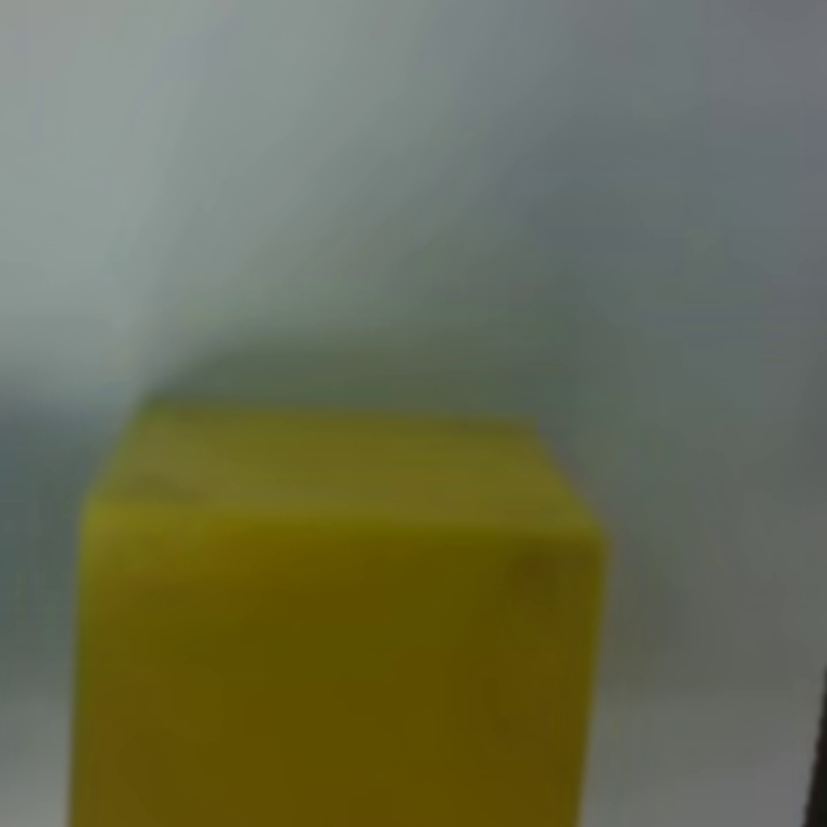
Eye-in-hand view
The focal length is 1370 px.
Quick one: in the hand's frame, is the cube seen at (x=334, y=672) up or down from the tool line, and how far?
Up: 0.4 inches
